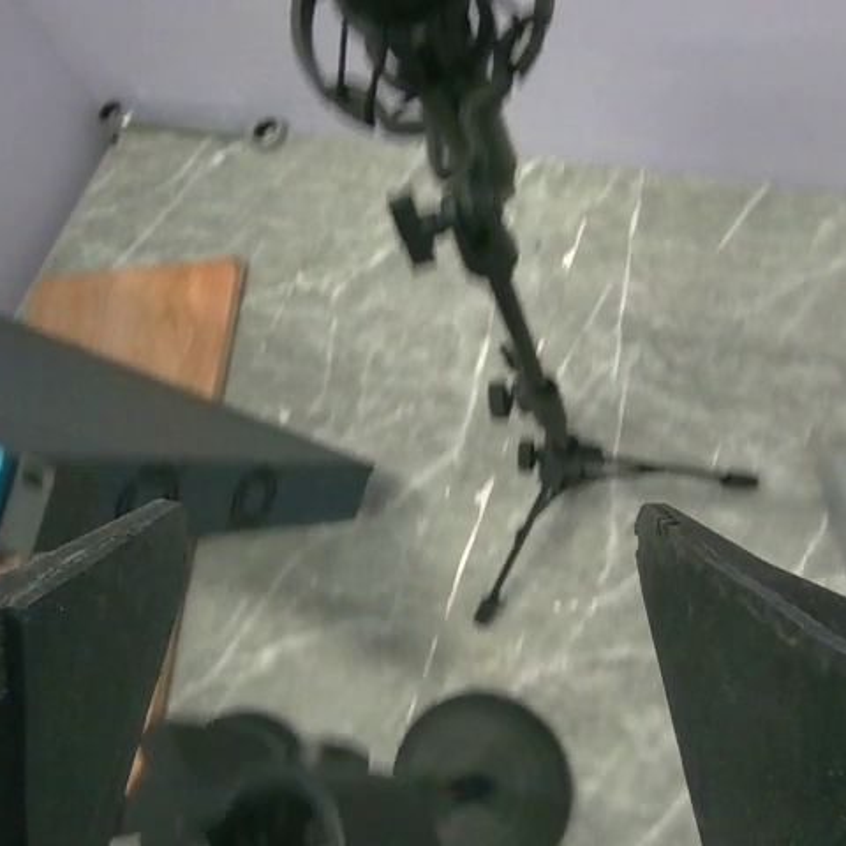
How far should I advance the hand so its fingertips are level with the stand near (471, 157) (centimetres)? 14.8
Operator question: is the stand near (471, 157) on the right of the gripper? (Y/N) Y
